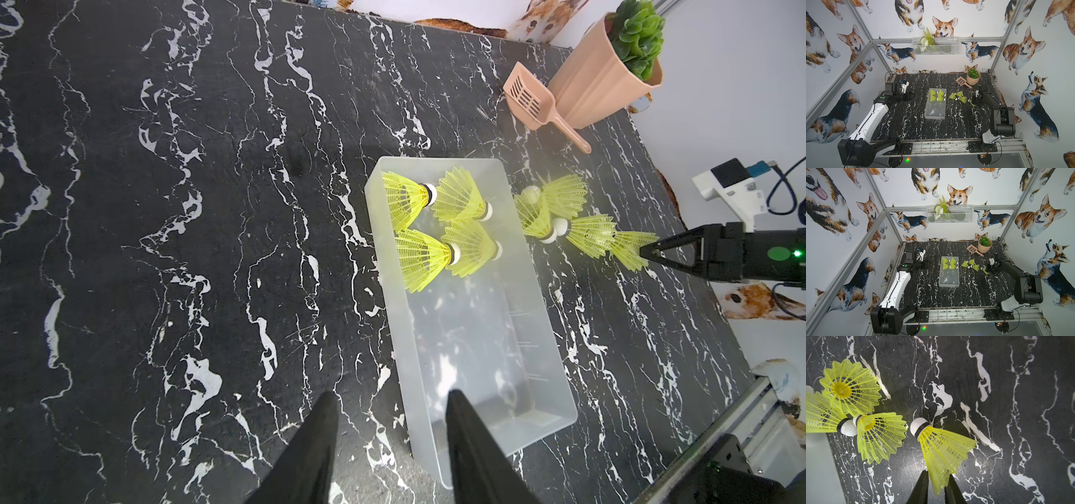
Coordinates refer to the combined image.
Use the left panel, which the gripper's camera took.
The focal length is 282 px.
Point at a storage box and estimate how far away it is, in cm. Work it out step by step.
Pixel: (471, 340)
Opposite edges: (390, 330), (540, 287)
Apparent span = √((540 − 390)² + (330 − 287)²) = 156 px
Physical span ≈ 18.1 cm
Depth = focal length × physical span / apparent span = 282 × 18.1 / 156 = 32.7 cm
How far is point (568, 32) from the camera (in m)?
0.62
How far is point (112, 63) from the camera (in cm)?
27.6
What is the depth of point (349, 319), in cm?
29.2
